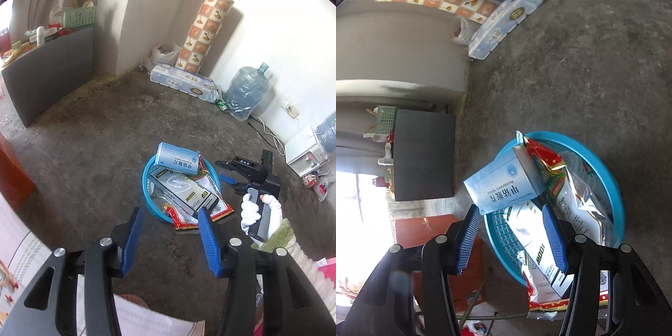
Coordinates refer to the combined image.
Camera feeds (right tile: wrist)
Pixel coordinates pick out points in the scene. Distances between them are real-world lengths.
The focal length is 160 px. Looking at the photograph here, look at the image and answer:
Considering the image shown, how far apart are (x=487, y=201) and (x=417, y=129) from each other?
829mm

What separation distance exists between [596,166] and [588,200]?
4.1 cm

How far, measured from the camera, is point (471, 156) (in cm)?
80.6

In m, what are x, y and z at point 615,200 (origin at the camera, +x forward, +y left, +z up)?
(0.140, -0.122, -0.036)

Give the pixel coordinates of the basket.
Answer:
(619, 196)

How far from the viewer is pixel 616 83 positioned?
263 millimetres

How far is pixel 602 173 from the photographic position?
153 mm

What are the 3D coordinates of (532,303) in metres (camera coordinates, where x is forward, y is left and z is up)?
(0.174, -0.040, -0.209)

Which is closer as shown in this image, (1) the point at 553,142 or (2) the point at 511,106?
(1) the point at 553,142

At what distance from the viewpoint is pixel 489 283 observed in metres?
0.70

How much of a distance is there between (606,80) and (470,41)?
80.0 cm

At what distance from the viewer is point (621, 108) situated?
263mm

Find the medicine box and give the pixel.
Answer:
(501, 186)

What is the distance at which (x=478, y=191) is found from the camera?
0.27 metres

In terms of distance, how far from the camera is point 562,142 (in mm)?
191

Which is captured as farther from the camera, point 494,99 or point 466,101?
point 466,101

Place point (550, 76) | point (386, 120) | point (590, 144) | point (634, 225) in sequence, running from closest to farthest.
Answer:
point (634, 225) < point (590, 144) < point (550, 76) < point (386, 120)

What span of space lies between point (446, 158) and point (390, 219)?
1.75m

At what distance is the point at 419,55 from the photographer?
0.68m
